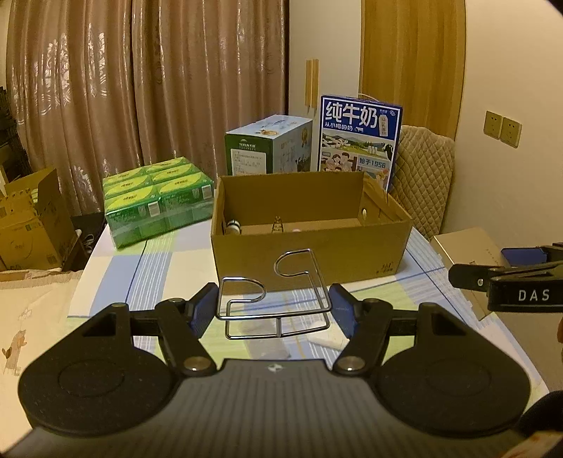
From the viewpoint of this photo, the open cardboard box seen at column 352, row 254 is 42 centimetres away.
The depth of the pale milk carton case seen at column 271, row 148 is 54 centimetres.
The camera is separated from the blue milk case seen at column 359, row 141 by 67 centimetres.
